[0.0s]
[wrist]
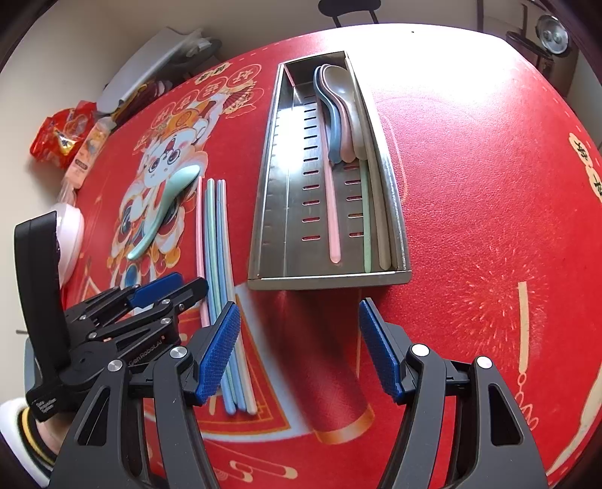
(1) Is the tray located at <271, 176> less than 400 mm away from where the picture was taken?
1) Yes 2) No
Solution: 1) Yes
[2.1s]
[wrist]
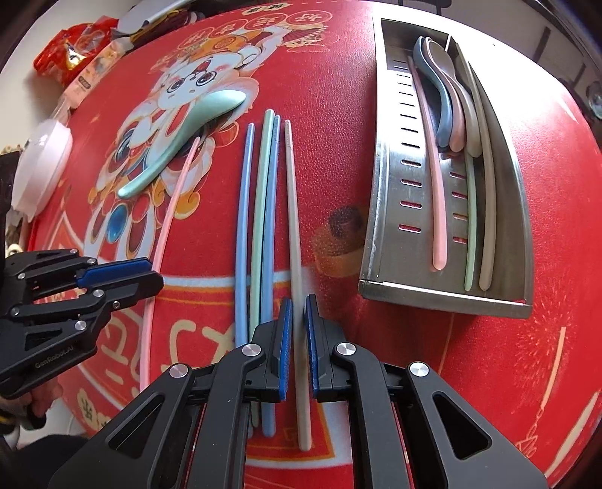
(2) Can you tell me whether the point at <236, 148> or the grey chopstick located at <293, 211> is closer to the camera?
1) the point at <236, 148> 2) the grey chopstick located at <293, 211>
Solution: 2) the grey chopstick located at <293, 211>
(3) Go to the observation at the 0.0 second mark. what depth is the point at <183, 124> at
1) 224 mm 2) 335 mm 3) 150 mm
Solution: 2) 335 mm
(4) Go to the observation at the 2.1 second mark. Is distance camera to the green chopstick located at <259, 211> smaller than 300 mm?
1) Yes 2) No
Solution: 1) Yes
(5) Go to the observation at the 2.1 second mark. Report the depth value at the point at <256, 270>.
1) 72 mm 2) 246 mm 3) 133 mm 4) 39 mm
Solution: 3) 133 mm
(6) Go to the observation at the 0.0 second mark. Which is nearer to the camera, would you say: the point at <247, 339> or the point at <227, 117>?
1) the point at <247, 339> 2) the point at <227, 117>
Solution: 1) the point at <247, 339>
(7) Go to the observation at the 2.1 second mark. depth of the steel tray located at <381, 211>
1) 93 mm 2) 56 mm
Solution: 1) 93 mm
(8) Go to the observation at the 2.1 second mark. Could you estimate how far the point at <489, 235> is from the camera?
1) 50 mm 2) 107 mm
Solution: 2) 107 mm
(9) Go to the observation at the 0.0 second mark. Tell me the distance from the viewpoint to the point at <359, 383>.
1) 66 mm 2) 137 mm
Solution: 2) 137 mm
